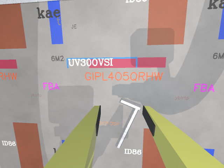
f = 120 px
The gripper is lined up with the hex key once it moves 2 cm right and 5 cm down.
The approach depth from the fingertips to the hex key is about 6 cm.
